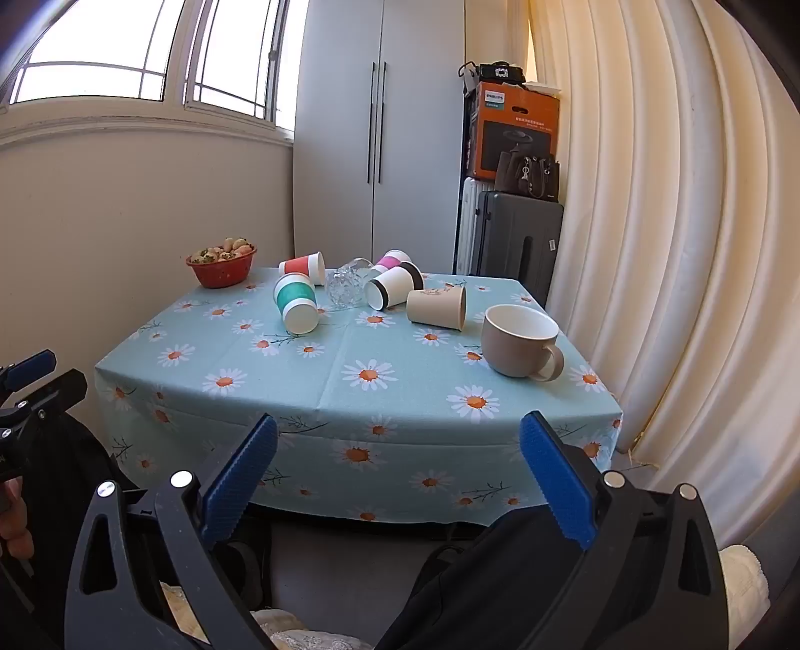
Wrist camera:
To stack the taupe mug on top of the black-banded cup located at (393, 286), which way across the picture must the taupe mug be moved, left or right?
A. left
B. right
A

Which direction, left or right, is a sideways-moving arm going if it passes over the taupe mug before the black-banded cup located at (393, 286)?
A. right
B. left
B

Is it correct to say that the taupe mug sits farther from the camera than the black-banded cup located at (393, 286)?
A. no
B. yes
A

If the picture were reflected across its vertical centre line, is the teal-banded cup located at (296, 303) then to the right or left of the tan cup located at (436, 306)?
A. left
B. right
B

